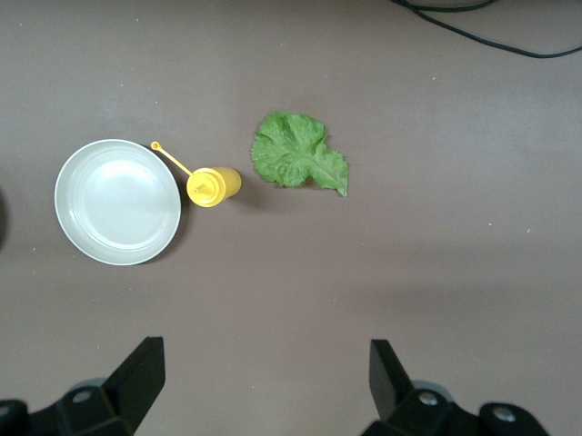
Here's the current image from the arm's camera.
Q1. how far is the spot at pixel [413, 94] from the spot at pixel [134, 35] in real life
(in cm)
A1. 43.9 cm

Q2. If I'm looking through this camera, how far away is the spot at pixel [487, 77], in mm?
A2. 536 mm

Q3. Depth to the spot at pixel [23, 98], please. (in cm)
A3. 55.0 cm

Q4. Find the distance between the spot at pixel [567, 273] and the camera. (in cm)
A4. 57.9 cm

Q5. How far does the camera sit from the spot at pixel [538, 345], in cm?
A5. 59.8 cm

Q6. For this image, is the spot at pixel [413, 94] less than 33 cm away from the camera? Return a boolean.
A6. false

